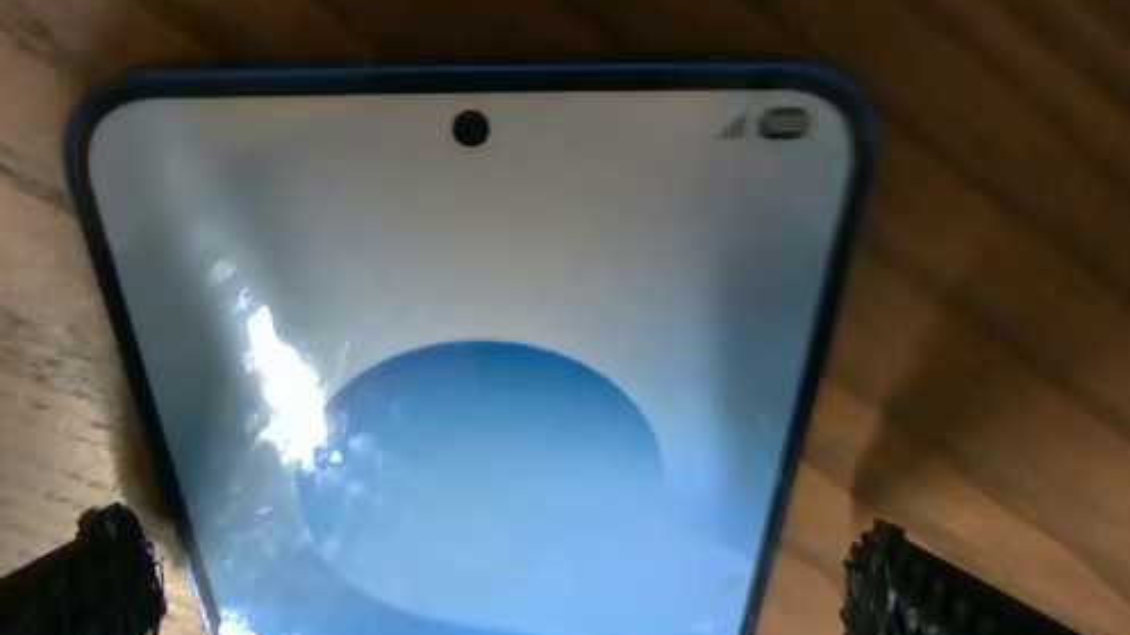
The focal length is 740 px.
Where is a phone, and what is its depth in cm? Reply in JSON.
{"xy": [469, 276], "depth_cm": 8.1}
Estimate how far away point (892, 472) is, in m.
0.10
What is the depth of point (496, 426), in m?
0.09
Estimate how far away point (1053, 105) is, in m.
0.07
